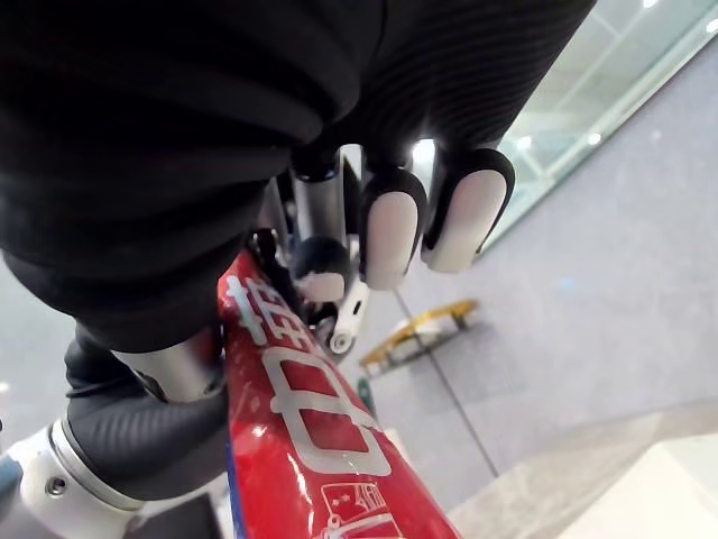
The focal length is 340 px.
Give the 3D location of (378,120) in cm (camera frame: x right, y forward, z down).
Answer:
(0.7, 8.1, -3.9)

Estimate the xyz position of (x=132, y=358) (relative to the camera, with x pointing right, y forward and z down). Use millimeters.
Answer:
(-58, 90, 20)

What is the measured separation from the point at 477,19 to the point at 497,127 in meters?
0.03

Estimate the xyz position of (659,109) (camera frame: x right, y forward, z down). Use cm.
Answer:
(33.0, 36.0, -18.5)

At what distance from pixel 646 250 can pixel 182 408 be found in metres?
0.49

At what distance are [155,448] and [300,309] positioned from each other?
0.293ft

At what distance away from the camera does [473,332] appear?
658 millimetres

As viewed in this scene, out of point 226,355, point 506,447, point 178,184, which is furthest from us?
point 506,447

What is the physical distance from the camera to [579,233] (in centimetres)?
45.7

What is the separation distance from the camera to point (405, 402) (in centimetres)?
92.5

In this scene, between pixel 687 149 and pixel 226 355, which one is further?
pixel 687 149

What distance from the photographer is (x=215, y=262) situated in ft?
0.24

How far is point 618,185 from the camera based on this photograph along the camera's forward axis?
407mm

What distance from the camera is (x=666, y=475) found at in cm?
31.3

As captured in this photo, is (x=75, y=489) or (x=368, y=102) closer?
(x=368, y=102)

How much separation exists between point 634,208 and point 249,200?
1.602 ft

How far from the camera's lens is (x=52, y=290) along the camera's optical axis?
66mm

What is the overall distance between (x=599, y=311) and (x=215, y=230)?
0.53 metres

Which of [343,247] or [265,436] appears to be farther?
[343,247]

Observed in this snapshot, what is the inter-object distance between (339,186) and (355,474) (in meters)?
0.10

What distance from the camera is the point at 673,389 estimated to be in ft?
1.30

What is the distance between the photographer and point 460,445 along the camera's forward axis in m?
0.76

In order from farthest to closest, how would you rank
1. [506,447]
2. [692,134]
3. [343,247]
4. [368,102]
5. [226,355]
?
[506,447], [692,134], [343,247], [226,355], [368,102]
